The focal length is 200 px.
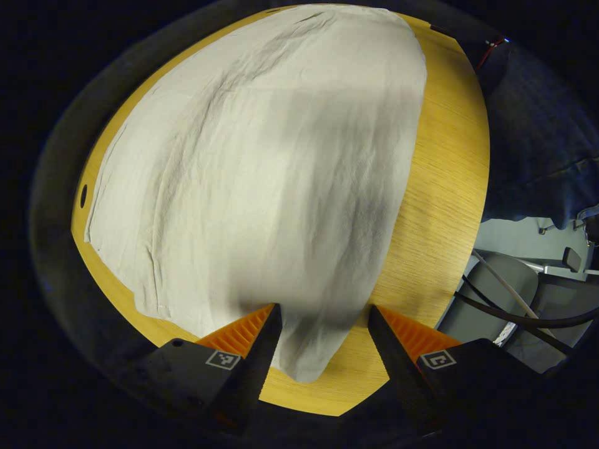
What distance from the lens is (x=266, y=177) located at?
0.14 meters

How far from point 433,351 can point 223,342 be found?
0.359 feet

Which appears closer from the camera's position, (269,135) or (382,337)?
(382,337)

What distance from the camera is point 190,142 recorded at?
5.91 inches

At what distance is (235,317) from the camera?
14.8cm

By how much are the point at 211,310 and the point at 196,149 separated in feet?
0.53

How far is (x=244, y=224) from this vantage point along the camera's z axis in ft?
0.46

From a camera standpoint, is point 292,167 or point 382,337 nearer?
point 382,337

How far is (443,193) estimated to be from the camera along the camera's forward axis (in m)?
0.12

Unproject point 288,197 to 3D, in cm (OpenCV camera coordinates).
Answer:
(-0.8, -2.1, 13.4)

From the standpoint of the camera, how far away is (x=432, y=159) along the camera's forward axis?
4.74 inches

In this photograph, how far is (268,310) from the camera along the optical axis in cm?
13.1

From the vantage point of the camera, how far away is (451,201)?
118 mm

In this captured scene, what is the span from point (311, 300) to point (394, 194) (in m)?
0.10

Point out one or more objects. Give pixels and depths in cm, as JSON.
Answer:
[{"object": "pale cream cloth trousers", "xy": [252, 174], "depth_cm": 14.0}, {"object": "yellow wooden table", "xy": [445, 187], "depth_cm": 11.9}]

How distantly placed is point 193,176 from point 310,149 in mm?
100

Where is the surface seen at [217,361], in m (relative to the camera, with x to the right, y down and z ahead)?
(-0.039, 0.067, 0.062)
